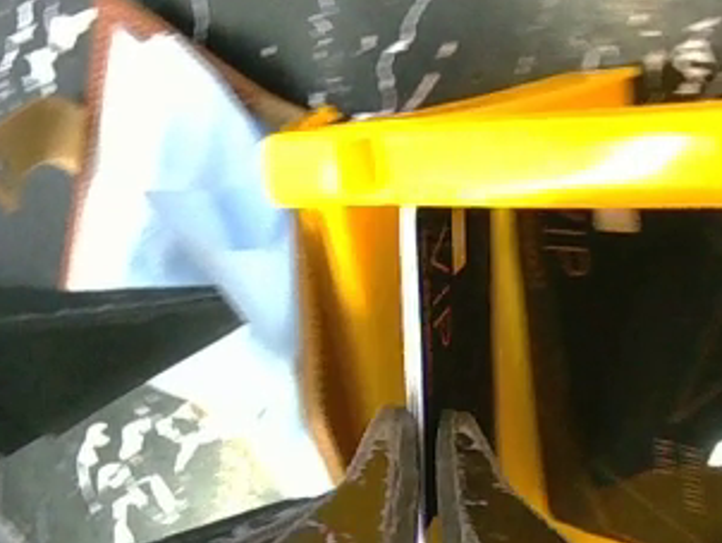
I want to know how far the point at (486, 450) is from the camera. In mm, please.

121 mm.

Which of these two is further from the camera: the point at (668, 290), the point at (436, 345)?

The point at (668, 290).

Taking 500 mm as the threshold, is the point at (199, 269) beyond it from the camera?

No.

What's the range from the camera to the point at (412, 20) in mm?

200 mm.

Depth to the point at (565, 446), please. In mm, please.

198 mm.

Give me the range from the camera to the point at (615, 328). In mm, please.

183 mm.

